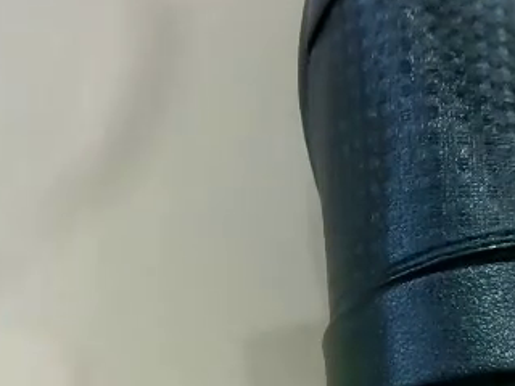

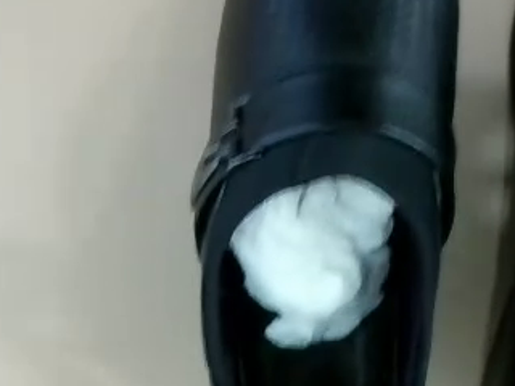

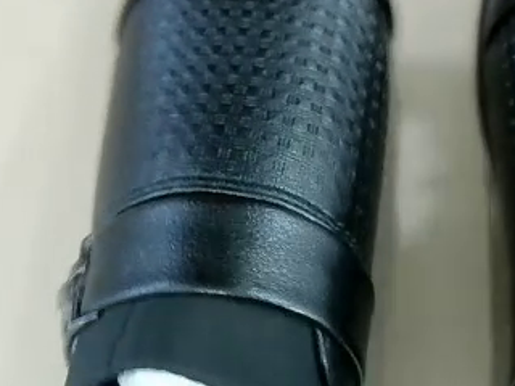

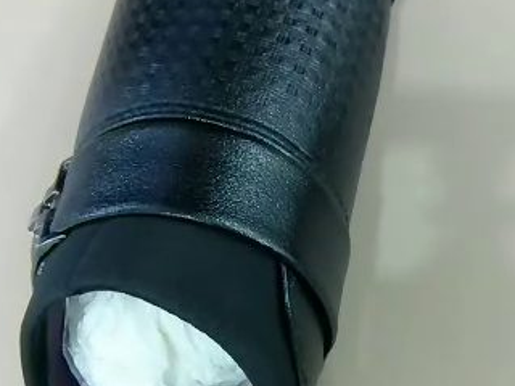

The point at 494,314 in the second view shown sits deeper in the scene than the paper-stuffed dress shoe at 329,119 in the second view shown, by 0.079 meters.
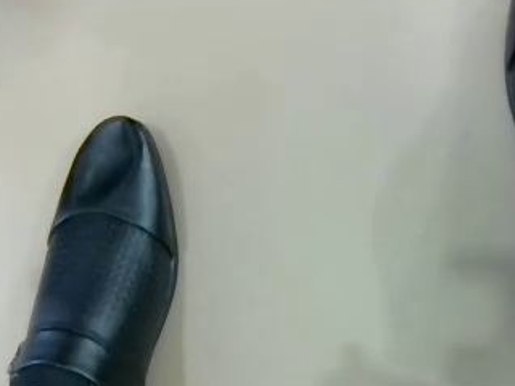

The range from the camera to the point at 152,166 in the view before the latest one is 0.118 meters.
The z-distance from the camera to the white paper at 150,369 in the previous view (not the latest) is 0.135 meters.
